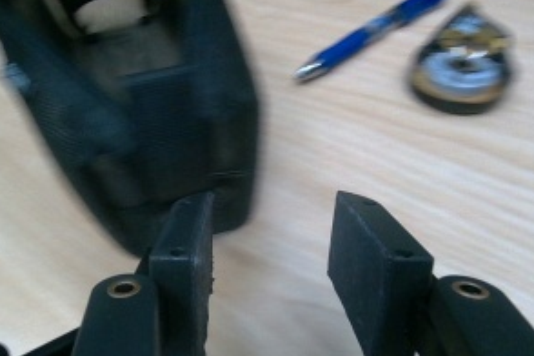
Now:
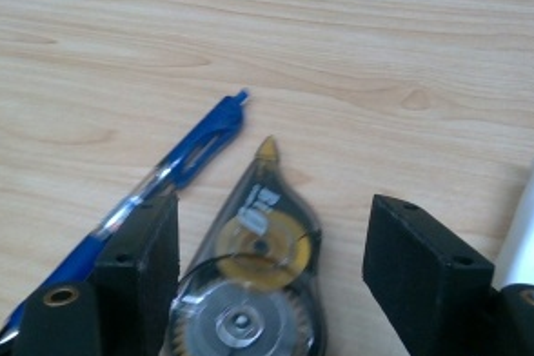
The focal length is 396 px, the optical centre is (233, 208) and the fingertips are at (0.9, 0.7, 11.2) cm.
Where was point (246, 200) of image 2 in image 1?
[453, 21]
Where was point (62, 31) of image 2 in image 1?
out of view
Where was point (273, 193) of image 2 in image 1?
[476, 19]
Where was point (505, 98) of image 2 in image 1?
out of view
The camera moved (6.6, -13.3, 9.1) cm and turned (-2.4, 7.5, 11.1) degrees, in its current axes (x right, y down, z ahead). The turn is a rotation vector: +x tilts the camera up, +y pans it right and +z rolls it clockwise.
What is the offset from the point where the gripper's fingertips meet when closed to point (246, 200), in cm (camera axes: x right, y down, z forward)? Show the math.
Same point in image 1: (453, 21)
Lens distortion: small
Corrected for the turn = (453, 21) rotated by (2.4, -7.5, -11.1) degrees = (354, -22)
Shift in y = -22 − 200 = -222 px
Pixels from centre = -22 − 208 = -230 px
Depth = (focal length × move down − pixels from centre × move ahead) ÷ shift = (396 × (-13.3) − (-230) × 9.1) ÷ (-222) = (-5266.8 − (-2093)) ÷ (-222) = -3173.8 ÷ (-222) = 14.3 cm
Right of the camera = (x − centre x) × depth ÷ focal length = (246 − 233) × 14.3 ÷ 396 = 0.5 cm
Down from the camera = (y − centre y) × depth ÷ focal length = (200 − 208) × 14.3 ÷ 396 = -0.3 cm
From the fingertips = (right, down, depth) − fingertips = (0.5, -0.3, 14.3) − (0.9, 0.7, 11.2) = (-0.4, -1.0, 3.1) cm
Between the fingers? no
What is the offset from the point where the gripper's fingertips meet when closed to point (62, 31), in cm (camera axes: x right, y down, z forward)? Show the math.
Same point in image 1: out of view, so can't triangulate
Depth by eye ≈ 24.0 cm
Right of the camera ≈ -10.5 cm
Down from the camera ≈ -10.8 cm
From the fingertips = (right, down, depth) − fingertips = (-10.5, -10.8, 24.0) − (0.9, 0.7, 11.2) = (-11.4, -11.5, 12.8) cm
Between the fingers? no
